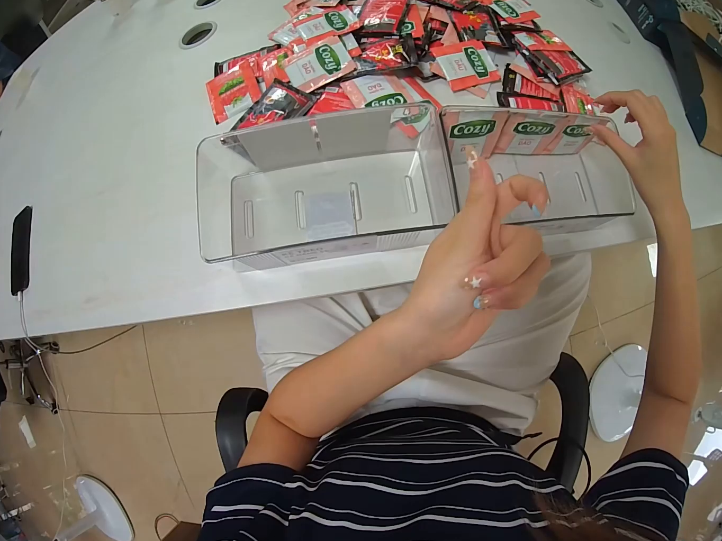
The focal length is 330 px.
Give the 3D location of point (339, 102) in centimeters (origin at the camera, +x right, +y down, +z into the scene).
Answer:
(-2.7, -18.3, 32.2)

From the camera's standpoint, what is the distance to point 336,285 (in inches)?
11.83

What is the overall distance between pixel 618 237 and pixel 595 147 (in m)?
0.123

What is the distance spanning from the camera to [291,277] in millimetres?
299

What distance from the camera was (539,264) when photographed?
16.0cm

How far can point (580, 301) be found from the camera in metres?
0.427

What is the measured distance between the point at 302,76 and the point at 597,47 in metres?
0.542

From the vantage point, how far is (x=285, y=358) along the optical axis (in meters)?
0.468

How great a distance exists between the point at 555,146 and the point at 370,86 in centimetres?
21.7

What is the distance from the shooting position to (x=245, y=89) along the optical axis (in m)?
0.329

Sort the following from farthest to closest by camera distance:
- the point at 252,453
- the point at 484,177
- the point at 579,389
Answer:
1. the point at 579,389
2. the point at 252,453
3. the point at 484,177

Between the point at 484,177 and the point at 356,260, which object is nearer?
the point at 484,177

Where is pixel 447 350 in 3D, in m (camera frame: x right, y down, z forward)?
(0.052, 0.049, 0.188)

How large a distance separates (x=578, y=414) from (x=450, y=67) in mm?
553

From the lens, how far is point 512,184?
17.0 cm

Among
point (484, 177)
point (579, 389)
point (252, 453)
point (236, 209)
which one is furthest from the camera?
point (579, 389)

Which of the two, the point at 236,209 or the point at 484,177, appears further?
the point at 236,209

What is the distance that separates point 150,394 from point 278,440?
3.652ft

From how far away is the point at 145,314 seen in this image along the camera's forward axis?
0.303 meters

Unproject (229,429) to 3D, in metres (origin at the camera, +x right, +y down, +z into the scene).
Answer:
(-0.203, 0.238, 0.418)

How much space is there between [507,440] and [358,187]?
43.4cm

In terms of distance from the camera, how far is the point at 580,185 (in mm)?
308
